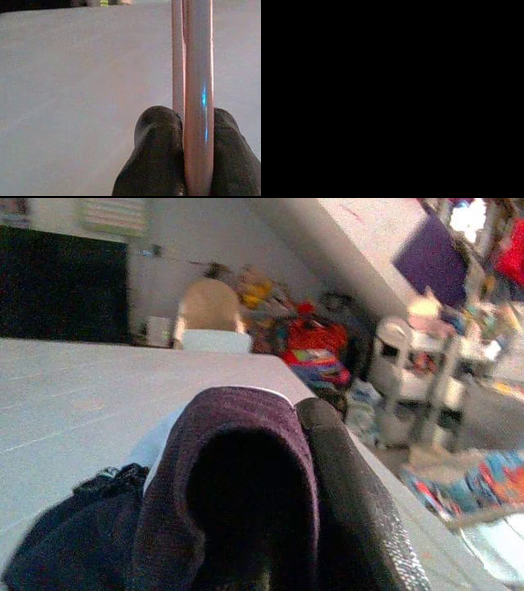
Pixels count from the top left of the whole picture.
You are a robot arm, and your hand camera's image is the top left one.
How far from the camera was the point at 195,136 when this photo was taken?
63 mm

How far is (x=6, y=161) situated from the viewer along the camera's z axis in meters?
0.248

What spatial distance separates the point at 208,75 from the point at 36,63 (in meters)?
0.419

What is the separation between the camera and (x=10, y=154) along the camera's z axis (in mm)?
256

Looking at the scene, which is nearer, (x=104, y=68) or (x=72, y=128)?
(x=72, y=128)

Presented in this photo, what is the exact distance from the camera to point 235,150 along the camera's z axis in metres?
0.064

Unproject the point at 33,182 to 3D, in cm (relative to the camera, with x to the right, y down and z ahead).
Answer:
(-7.2, 6.4, 22.5)

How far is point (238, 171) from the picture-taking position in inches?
2.31

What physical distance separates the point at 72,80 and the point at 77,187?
0.198 meters

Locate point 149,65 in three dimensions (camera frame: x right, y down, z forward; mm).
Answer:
(29, -50, 439)

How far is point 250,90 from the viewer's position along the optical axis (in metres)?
0.359

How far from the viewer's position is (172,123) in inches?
3.02

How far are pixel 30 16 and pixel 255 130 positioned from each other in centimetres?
76.9

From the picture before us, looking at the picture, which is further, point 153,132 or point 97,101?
point 97,101

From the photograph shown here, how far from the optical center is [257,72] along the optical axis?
1.340 feet

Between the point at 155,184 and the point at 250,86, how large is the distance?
1.144ft
